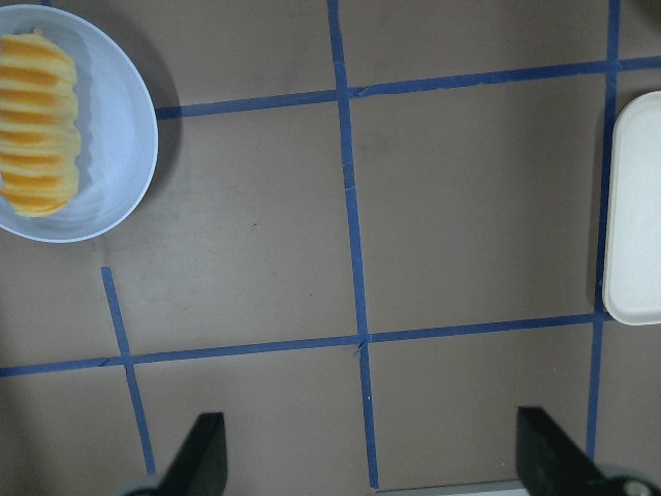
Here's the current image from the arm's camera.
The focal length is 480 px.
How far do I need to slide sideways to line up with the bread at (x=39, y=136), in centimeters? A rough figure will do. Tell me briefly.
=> That's 26 centimeters to the left.
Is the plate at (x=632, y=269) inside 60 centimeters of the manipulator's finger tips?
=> yes
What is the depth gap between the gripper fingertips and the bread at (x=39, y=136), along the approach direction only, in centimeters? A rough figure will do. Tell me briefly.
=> 26 centimeters ahead.
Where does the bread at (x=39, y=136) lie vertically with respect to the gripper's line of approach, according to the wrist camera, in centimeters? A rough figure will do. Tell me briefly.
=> Move 12 centimeters up.
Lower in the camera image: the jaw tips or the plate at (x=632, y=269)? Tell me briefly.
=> The jaw tips are lower in the camera image.
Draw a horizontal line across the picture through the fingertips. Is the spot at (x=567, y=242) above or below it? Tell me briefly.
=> The spot at (x=567, y=242) appears above the fingertips in the picture.
